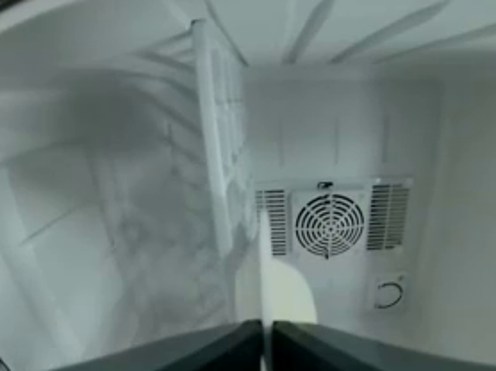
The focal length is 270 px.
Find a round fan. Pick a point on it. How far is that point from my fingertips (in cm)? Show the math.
Where the fingertips would meet: pixel (288, 313), depth ≈ 11.0 cm
Round fan: pixel (329, 223), depth ≈ 29.8 cm
Forward = object depth - fingertip depth = 29.8 - 11.0 = 18.8 cm
Right of the fingertips ≈ 5.8 cm
Down from the fingertips ≈ -1.5 cm
Straight-line distance = √(forward² + right² + down²) = √(18.8² + 5.8² + (-1.5)²) = 19.7 cm
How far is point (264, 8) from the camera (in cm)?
8.6
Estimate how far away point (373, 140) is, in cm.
27.5
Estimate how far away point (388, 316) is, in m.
0.356
